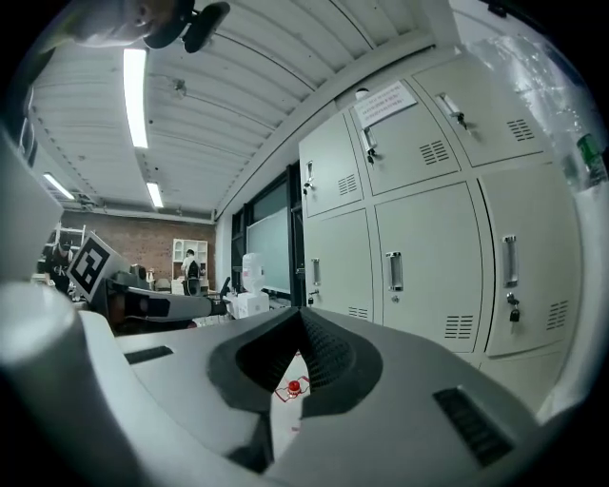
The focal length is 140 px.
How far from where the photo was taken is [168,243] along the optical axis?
10.961ft

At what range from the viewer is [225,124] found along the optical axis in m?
1.430

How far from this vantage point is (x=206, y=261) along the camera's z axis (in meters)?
3.929

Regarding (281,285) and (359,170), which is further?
(281,285)

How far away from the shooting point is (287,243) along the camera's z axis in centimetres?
204.5

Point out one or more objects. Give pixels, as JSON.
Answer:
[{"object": "floor", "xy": [291, 388]}]

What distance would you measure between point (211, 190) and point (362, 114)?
351.3 centimetres

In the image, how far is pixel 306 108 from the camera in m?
1.275

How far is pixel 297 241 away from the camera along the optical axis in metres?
1.848

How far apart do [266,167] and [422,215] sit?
226.7 centimetres

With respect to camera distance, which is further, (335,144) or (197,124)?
(197,124)

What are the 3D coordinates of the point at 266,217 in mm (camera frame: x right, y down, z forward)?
(-654, -412, 2571)

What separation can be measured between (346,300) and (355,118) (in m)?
0.703

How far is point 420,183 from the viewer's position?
31.1 cm

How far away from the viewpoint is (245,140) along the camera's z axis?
177.3cm

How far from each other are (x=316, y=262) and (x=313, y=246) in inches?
2.56

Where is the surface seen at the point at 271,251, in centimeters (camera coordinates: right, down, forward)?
(-51.9, 20.0, 236.9)
